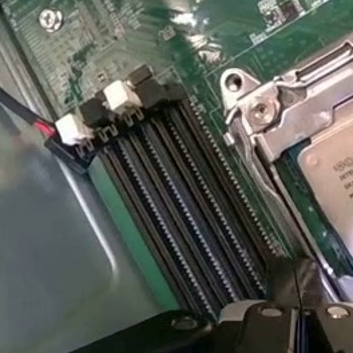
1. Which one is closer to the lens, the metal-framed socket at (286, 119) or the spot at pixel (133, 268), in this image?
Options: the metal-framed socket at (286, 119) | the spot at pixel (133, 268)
the metal-framed socket at (286, 119)
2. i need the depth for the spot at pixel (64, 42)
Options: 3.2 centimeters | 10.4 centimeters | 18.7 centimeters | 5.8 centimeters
18.7 centimeters
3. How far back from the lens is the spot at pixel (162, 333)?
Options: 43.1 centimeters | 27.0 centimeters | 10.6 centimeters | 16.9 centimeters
10.6 centimeters
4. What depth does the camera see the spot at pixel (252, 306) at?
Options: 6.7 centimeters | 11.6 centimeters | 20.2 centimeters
11.6 centimeters
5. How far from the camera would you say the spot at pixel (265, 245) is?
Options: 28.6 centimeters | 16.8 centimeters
16.8 centimeters
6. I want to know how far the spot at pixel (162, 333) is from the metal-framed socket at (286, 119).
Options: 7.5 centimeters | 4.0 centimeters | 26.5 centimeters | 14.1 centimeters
7.5 centimeters
